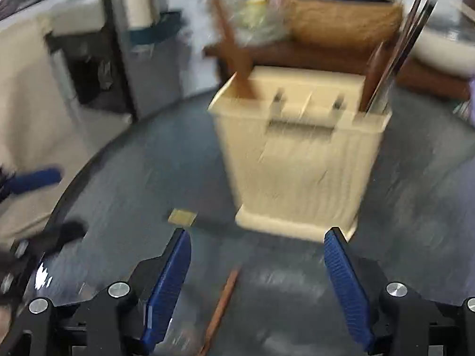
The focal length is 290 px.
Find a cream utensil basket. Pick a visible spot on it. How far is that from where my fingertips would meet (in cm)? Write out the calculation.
Where the fingertips would meet: at (258, 237), depth ≈ 12.9 cm
Cream utensil basket: at (299, 152), depth ≈ 23.9 cm
Ahead = object depth - fingertip depth = 23.9 - 12.9 = 11.0 cm
Right of the fingertips ≈ 3.5 cm
Down from the fingertips ≈ -4.1 cm
Distance = sqrt(ahead^2 + right^2 + down^2) = sqrt(11.0^2 + 3.5^2 + (-4.1)^2) = 12.2 cm
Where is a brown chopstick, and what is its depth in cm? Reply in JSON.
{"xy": [229, 288], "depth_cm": 26.4}
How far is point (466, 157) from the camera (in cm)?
38.9
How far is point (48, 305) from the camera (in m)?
0.062
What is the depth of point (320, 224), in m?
0.299
